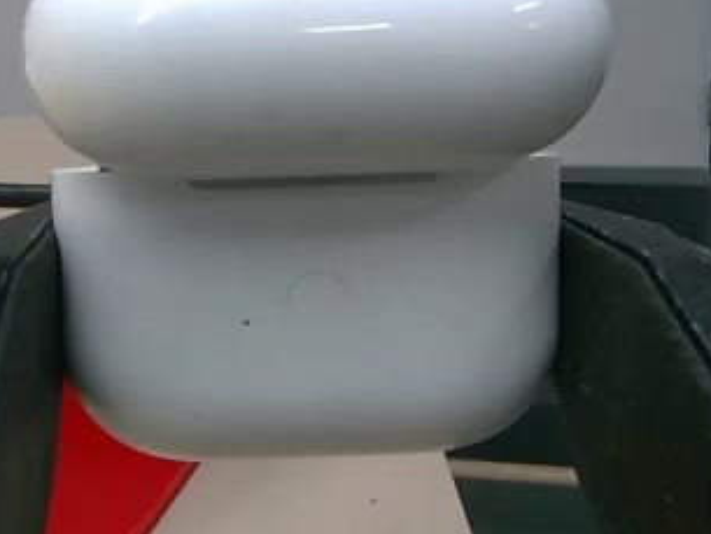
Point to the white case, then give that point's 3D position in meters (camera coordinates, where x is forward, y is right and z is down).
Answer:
(311, 229), at (0.085, -0.004, -0.003)

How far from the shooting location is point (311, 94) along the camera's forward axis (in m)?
0.072

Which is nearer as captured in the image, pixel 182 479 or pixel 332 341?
pixel 332 341

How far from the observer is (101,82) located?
0.070 m

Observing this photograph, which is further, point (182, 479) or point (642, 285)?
point (182, 479)

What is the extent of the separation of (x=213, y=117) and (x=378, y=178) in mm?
19

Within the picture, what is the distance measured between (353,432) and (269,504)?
6.73 inches

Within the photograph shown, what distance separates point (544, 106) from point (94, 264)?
0.141ft

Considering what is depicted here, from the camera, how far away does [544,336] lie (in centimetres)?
9.3

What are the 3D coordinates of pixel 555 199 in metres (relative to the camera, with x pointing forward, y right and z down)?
(0.092, 0.019, -0.007)

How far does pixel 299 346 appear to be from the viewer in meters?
0.086

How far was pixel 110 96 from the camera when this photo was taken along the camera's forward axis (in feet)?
0.232

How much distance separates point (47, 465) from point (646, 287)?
0.178 ft

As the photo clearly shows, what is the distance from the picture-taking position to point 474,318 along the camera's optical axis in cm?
8.8

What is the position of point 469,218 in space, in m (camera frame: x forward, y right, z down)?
(0.087, 0.010, -0.005)

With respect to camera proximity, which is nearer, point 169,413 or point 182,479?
point 169,413

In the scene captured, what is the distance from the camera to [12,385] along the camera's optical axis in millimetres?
69

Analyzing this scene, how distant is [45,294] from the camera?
0.271ft
